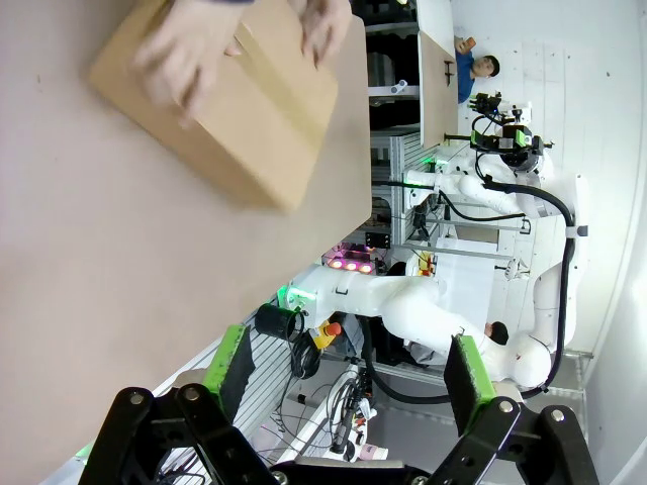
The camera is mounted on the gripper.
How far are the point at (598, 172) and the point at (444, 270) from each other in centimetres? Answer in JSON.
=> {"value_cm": 192}
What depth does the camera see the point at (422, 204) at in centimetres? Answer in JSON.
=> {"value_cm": 211}
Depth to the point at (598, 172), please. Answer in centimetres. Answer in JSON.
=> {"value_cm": 253}
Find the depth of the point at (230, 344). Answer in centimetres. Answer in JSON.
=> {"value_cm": 12}
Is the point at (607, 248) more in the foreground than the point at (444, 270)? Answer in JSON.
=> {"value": false}
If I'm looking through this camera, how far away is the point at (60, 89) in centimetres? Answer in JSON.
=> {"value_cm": 30}
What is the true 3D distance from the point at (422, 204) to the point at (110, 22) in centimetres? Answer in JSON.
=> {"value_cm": 197}
